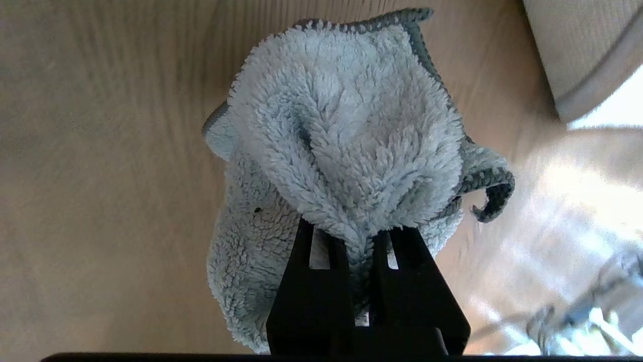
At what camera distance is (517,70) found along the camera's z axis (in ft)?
1.100

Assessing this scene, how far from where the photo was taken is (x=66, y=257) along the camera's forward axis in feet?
0.743

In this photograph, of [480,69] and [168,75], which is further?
[480,69]

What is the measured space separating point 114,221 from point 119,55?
0.371 ft

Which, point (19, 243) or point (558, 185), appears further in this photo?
point (558, 185)

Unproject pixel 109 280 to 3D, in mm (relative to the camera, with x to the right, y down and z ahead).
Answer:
(-166, 73, 252)

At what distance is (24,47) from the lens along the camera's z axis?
16.9 cm

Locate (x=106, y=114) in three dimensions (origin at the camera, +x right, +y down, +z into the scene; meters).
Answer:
(-0.132, -0.043, 0.197)

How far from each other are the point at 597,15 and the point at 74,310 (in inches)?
17.75

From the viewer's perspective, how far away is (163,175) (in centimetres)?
23.0

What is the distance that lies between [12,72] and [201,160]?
0.109 metres

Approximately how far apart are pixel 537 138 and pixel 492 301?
1.197ft

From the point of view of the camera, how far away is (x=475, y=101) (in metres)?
0.337

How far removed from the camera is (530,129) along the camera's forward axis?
400 mm

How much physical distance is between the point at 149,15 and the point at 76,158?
0.098 meters

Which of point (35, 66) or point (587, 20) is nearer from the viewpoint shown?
point (35, 66)

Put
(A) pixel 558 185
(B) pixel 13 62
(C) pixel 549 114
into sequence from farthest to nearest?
(A) pixel 558 185 → (C) pixel 549 114 → (B) pixel 13 62

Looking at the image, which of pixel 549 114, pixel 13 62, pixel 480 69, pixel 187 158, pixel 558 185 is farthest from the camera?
pixel 558 185

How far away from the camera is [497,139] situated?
1.259ft

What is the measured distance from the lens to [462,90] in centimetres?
32.1

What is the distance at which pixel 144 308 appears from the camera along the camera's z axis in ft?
0.924

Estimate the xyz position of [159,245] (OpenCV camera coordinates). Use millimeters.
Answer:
(-129, 47, 256)

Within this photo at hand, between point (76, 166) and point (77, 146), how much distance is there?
13 millimetres
